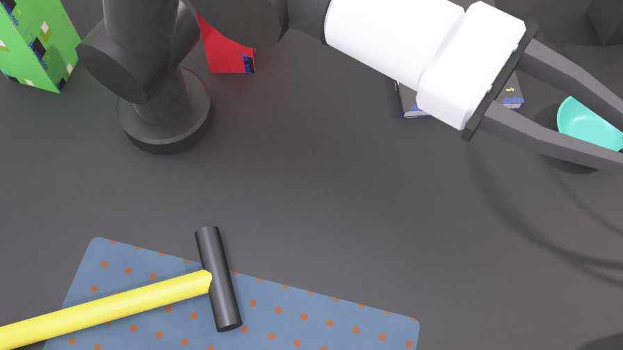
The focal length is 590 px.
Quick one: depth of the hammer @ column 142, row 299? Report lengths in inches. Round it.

About 24 inches.

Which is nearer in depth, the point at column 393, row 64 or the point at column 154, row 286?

The point at column 393, row 64.

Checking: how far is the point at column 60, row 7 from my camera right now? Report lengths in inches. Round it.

About 27 inches.

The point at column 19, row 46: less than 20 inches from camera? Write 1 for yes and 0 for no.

0

